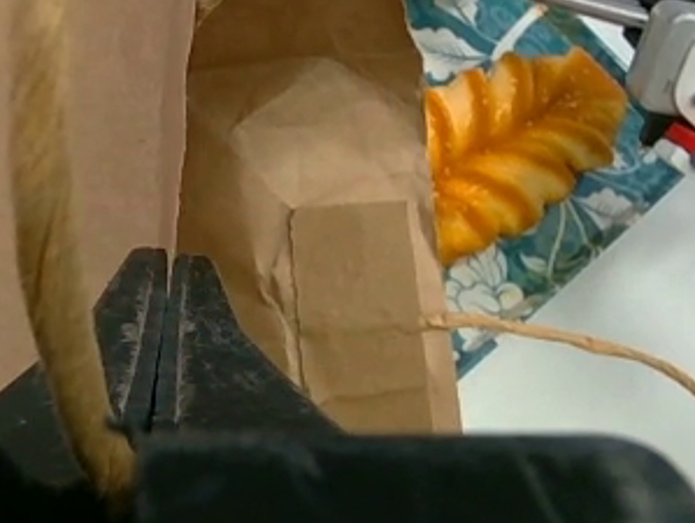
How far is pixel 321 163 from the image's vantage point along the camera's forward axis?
0.29 m

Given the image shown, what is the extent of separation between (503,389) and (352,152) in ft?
0.79

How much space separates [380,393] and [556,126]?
301 mm

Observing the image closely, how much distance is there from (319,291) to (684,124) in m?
0.18

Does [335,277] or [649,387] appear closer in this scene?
[335,277]

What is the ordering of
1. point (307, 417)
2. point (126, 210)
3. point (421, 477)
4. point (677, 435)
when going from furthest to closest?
point (677, 435)
point (126, 210)
point (307, 417)
point (421, 477)

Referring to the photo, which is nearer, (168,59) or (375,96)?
(168,59)

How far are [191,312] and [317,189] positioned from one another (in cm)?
18.2

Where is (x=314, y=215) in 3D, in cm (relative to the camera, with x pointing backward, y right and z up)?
(-29.1, -1.1, 1.5)

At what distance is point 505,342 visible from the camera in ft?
1.68

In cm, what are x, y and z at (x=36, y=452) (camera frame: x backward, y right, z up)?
(-7.1, -2.5, -1.5)

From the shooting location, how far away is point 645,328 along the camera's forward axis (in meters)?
0.56

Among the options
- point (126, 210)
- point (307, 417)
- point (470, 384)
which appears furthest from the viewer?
point (470, 384)

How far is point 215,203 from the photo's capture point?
11.15 inches

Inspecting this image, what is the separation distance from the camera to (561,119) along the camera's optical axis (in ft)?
1.80

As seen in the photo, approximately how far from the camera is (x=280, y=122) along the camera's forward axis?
28.9 cm

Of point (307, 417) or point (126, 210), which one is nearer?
point (307, 417)

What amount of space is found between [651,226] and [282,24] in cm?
39.2

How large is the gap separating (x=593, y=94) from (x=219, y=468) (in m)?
0.56

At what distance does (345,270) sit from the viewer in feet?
0.95

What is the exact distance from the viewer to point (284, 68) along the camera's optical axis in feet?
0.93

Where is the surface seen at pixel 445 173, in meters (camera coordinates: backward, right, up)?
(-0.502, 0.051, 0.048)

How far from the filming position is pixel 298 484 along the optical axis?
3.5 centimetres
